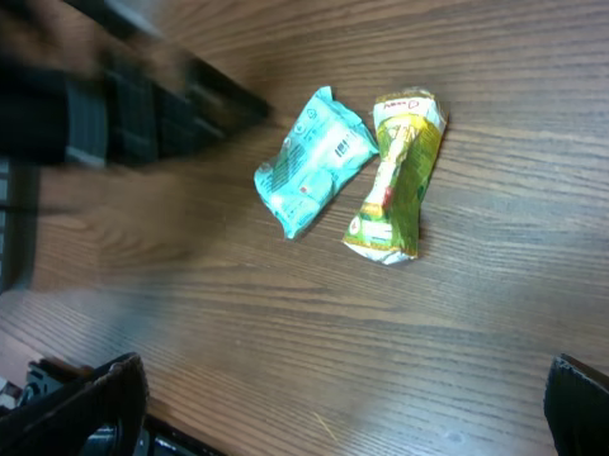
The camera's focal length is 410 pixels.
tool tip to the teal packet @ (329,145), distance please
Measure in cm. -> 29.5 centimeters
